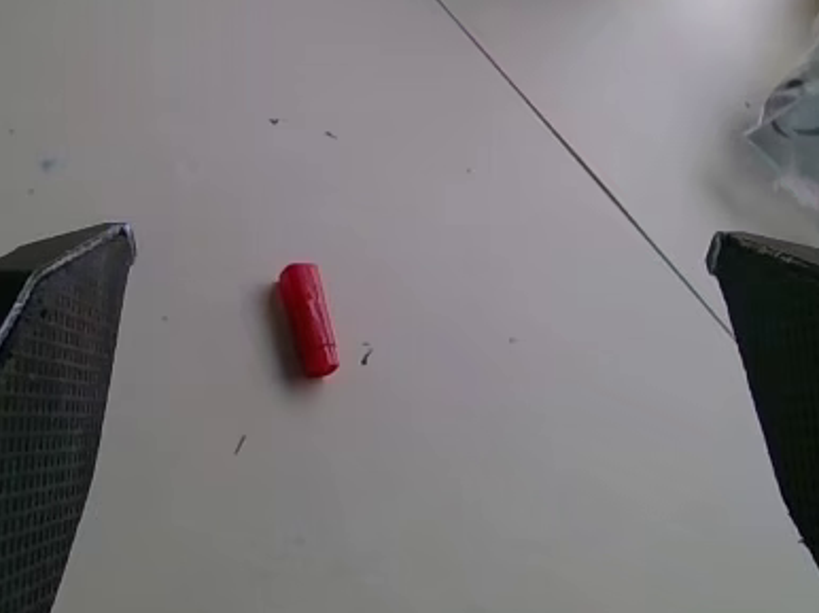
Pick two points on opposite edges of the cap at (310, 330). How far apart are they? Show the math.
Real span ≈ 3.3 cm
Endpoints: (296, 263), (320, 375)
Span in pixels = √((320 - 296)² + (375 - 263)²) = 115 px
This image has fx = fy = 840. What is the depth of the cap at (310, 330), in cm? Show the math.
Depth = focal length · real span / span in pixels = 840 · 3.3 / 115 = 24.1 cm
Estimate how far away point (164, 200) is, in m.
0.25
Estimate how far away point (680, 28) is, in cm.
46.9
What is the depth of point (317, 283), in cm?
24.1
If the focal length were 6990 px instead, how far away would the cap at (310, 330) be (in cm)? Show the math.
Depth = focal length · real span / span in pixels = 6990 · 3.3 / 115 = 200.6 cm
